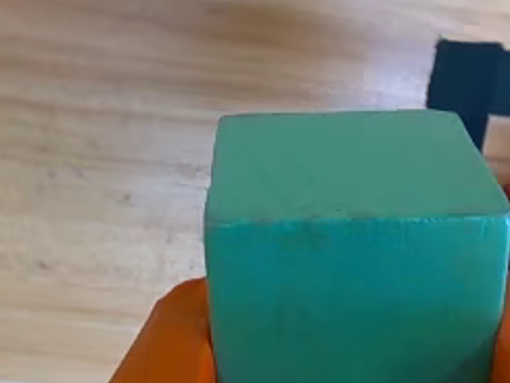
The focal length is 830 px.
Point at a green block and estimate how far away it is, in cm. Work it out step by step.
Pixel: (354, 224)
Endpoints: (210, 286), (505, 279)
Apparent size = √((505 − 210)² + (286 − 279)²) = 295 px
Real size ≈ 3.8 cm
Distance from the camera = focal length × real size / apparent size = 830 × 3.8 / 295 = 10.7 cm
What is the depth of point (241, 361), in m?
0.112
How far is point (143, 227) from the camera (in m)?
0.260
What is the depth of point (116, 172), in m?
0.253
